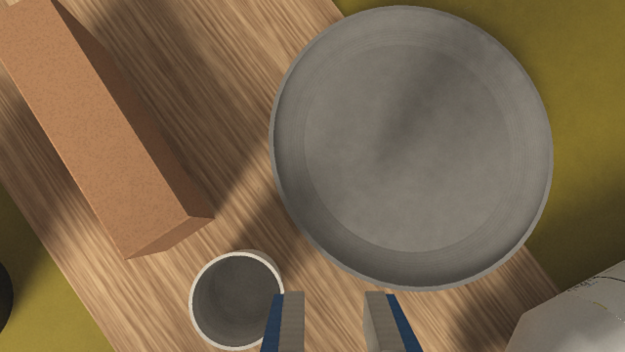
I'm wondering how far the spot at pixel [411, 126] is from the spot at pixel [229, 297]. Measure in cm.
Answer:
Roughly 14 cm.
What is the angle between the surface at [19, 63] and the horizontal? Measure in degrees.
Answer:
Roughly 0°.
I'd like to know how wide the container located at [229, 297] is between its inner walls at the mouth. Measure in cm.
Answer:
Roughly 4 cm.
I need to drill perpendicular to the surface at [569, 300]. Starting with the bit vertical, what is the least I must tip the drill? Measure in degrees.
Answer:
Roughly 90°.
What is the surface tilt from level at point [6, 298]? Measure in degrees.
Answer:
Roughly 82°.
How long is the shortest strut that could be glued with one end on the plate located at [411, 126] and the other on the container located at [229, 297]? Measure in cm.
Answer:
Roughly 2 cm.
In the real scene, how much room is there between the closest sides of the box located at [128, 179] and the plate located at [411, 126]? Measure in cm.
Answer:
Roughly 4 cm.
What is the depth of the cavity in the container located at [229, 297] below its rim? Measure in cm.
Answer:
Roughly 4 cm.
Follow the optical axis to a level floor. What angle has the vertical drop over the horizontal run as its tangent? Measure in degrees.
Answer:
Roughly 80°.
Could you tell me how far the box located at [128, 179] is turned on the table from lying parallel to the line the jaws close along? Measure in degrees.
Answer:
Roughly 56°.
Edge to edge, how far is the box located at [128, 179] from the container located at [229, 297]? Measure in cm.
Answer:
Roughly 2 cm.
